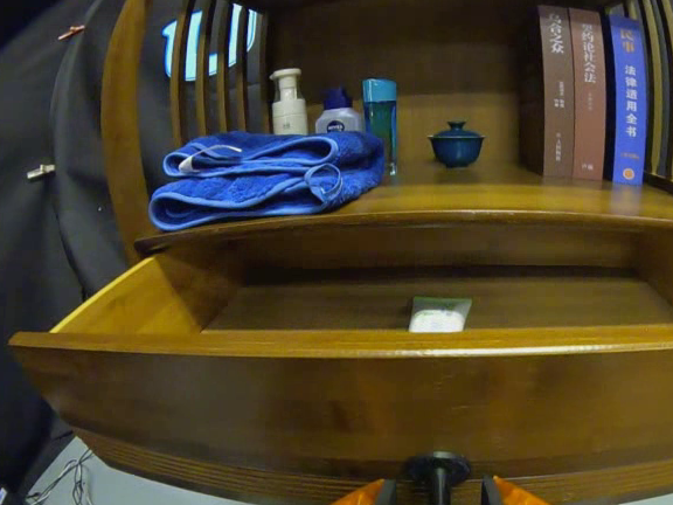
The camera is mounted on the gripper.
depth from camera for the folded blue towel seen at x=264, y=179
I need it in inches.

Around 11.3 inches.

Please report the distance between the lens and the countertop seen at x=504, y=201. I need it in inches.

Around 10.4 inches.

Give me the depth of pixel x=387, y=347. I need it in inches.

Around 4.6 inches.

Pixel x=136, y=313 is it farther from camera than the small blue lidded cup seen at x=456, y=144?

No.

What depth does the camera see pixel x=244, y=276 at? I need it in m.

Around 0.467 metres.

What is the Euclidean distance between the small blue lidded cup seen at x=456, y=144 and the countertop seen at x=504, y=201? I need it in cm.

Around 20.8 centimetres.

